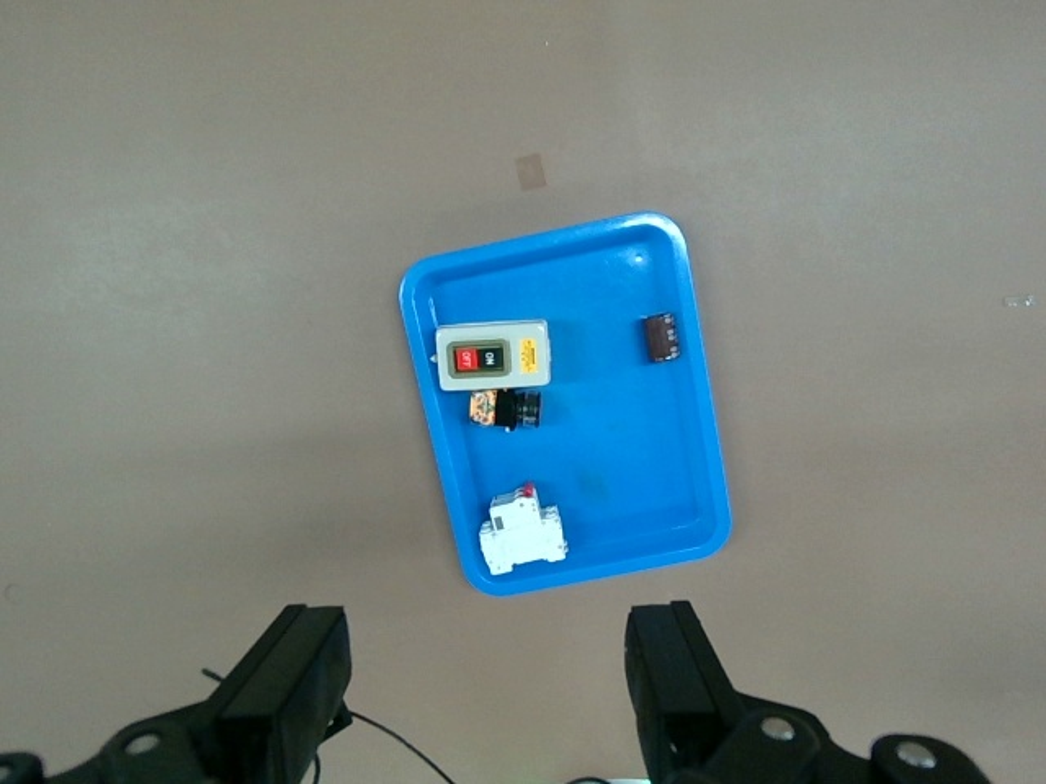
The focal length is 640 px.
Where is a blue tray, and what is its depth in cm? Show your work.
Pixel: (623, 449)
Edges: (535, 235), (603, 575)
Span in the image = sqrt((603 - 535)**2 + (575 - 235)**2) = 347 px
Actual span ~ 32.7 cm
Depth = focal length * actual span / span in the image = 640 * 32.7 / 347 = 60.3 cm
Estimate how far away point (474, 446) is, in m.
0.624
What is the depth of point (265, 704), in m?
0.151
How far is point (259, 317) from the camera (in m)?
0.608
